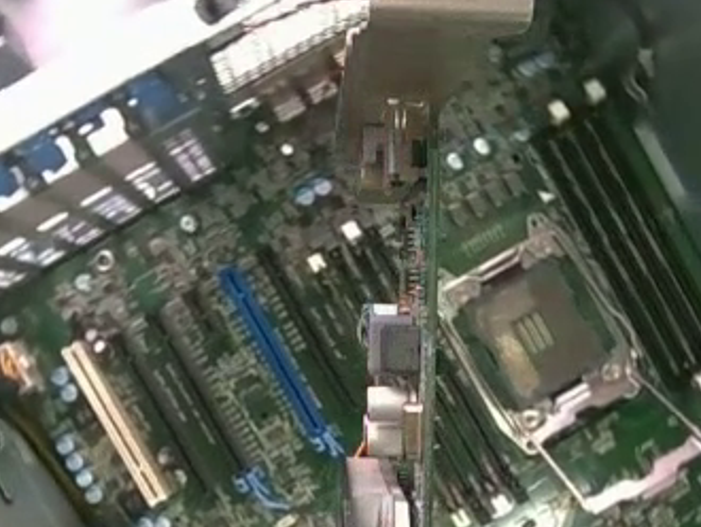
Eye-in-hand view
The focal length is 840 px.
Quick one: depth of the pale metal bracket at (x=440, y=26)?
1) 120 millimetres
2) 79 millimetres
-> 1
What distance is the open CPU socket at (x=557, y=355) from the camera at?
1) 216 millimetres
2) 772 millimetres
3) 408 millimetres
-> 3
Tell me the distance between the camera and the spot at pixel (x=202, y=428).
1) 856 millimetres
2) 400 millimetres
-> 2
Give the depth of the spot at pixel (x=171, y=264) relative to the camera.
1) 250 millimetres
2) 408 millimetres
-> 2
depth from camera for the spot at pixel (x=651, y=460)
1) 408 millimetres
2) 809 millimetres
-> 1
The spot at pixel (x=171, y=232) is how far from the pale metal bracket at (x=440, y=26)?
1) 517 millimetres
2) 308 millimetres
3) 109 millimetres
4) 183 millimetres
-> 2
